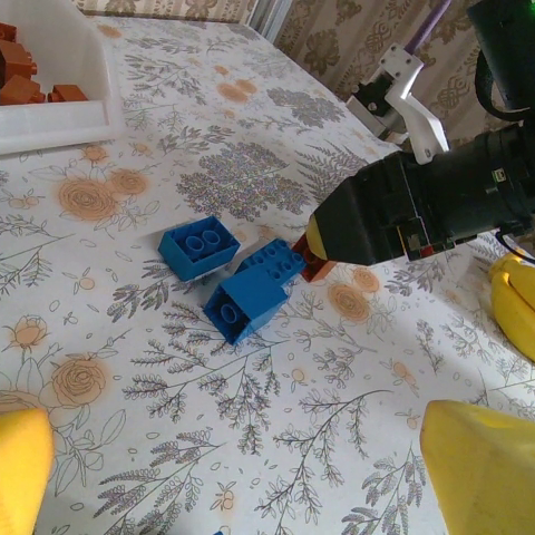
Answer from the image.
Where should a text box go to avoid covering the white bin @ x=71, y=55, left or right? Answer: Right.
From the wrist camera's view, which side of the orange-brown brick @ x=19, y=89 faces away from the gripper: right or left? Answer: Left.
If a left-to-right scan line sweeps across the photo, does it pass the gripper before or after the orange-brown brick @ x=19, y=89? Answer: After.
